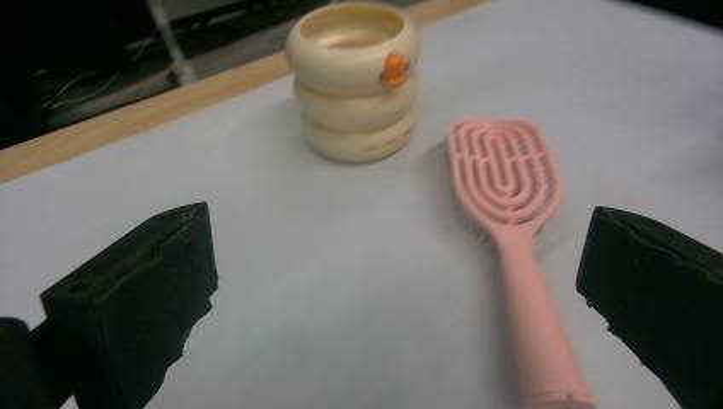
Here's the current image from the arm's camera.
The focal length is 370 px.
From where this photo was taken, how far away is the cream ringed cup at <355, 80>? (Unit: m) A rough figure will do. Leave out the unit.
0.26

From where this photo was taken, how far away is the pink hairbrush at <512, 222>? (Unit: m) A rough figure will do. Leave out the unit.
0.24

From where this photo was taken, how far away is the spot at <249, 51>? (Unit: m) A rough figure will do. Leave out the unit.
1.74

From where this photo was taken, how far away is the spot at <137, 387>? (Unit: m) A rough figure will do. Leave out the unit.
0.06

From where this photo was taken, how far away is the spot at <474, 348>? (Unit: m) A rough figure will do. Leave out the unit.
0.21

